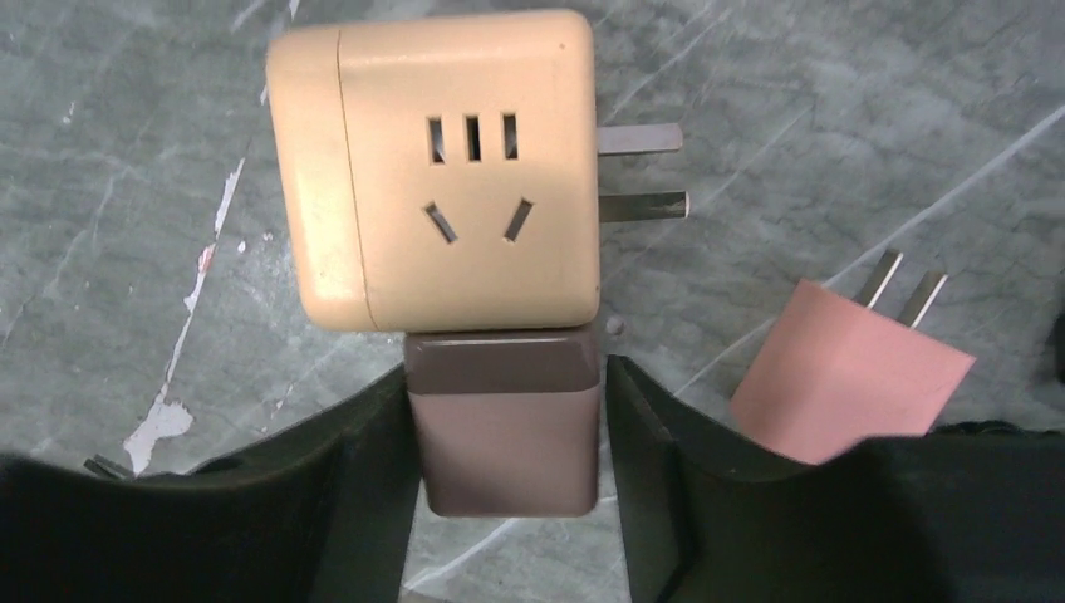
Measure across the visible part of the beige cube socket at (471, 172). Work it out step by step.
Physical span ≈ 5.5 cm
Endpoints: (283, 180), (595, 167)
Apparent span = sqrt((595 - 283)^2 + (180 - 167)^2) = 312 px
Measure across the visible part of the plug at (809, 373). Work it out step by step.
Physical span ≈ 4.9 cm
Endpoints: (731, 400), (926, 335)
Apparent span = sqrt((926 - 731)^2 + (400 - 335)^2) = 206 px
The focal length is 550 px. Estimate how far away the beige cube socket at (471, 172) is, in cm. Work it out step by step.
Depth = focal length * physical span / apparent span = 550 * 5.5 / 312 = 9.7 cm
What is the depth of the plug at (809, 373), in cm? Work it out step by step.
Depth = focal length * physical span / apparent span = 550 * 4.9 / 206 = 13.1 cm
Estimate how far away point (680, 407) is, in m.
0.103
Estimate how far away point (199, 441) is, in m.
0.176
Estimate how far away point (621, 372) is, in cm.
12.8
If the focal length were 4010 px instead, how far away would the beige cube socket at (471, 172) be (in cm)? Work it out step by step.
Depth = focal length * physical span / apparent span = 4010 * 5.5 / 312 = 70.7 cm
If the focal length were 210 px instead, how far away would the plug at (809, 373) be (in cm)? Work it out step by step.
Depth = focal length * physical span / apparent span = 210 * 4.9 / 206 = 5.0 cm
